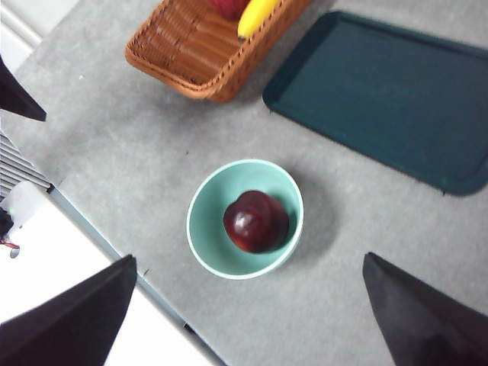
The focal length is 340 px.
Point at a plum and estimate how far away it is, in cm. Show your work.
Pixel: (253, 221)
Edge pixels: (236, 199), (278, 246)
Apparent size = sqrt((278 - 236)^2 + (246 - 199)^2) = 63 px
Actual size: about 6.2 cm
Distance from the camera = focal length * actual size / apparent size = 340 * 6.2 / 63 = 33.5 cm
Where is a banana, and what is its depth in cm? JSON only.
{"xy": [255, 17], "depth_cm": 43.7}
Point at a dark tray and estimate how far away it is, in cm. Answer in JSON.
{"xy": [381, 91], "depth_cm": 38.7}
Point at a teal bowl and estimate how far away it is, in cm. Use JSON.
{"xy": [202, 229], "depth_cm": 36.9}
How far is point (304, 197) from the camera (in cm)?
37.4
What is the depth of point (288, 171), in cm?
39.3
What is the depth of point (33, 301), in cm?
44.7
